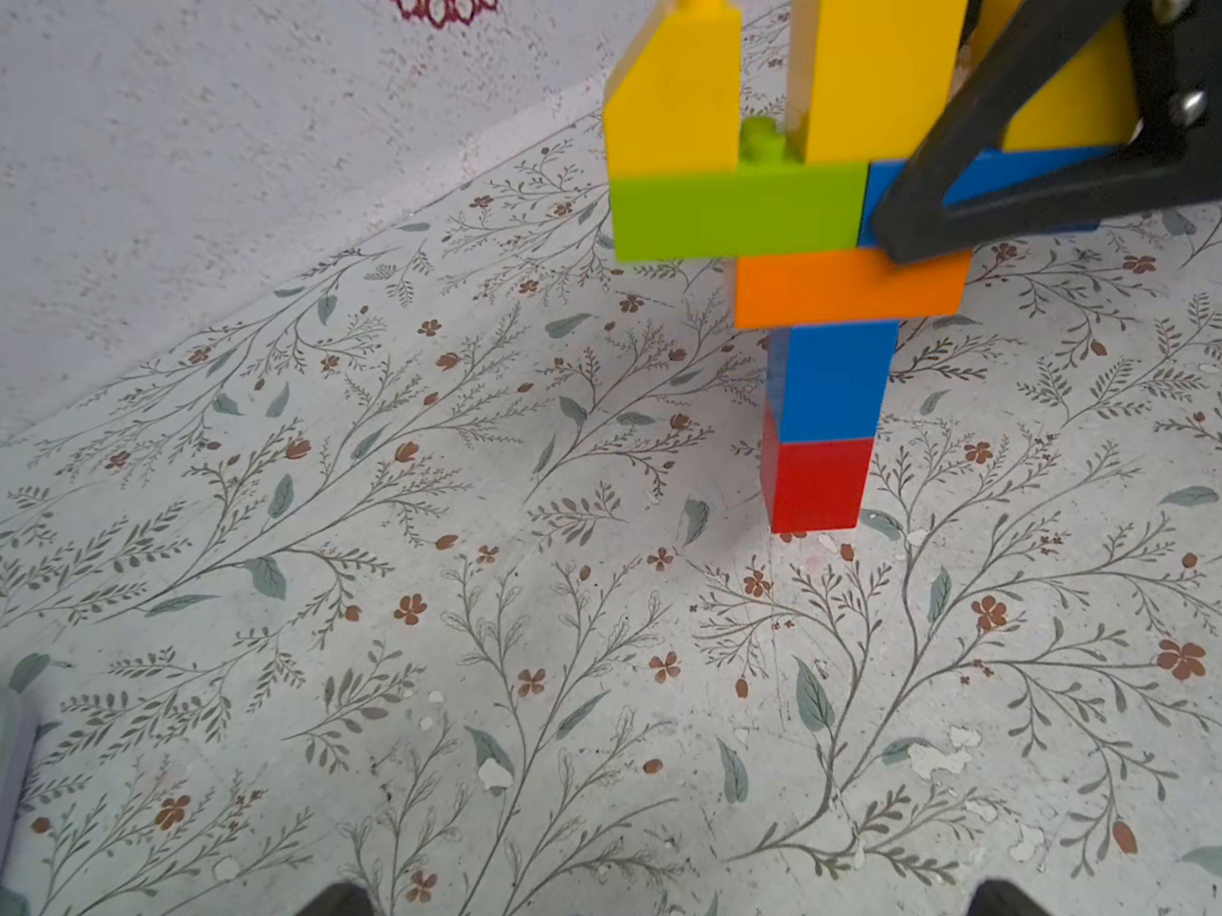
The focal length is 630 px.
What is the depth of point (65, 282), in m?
0.42
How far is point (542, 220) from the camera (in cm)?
47.7
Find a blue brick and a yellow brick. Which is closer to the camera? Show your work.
Blue brick: at (826, 363), depth ≈ 17.2 cm
Yellow brick: at (676, 80), depth ≈ 12.6 cm
Compare the depths: 12.6 < 17.2
Answer: yellow brick
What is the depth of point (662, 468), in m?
0.34
